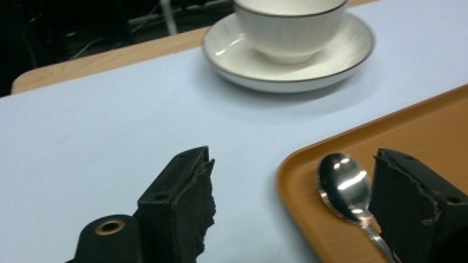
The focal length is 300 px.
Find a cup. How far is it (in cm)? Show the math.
Position in the image: (290, 22)
Endpoints: (241, 29), (338, 29)
Span in the image = 338 - 241 = 97 px
Actual span: about 9.3 cm
Distance from the camera = focal length * actual span / span in the image = 300 * 9.3 / 97 = 28.8 cm
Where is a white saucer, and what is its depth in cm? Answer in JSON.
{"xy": [241, 64], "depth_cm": 32.7}
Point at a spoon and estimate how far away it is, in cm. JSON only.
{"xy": [342, 177], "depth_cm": 20.7}
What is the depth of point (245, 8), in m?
0.271
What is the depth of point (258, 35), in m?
0.285
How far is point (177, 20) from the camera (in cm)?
191.2
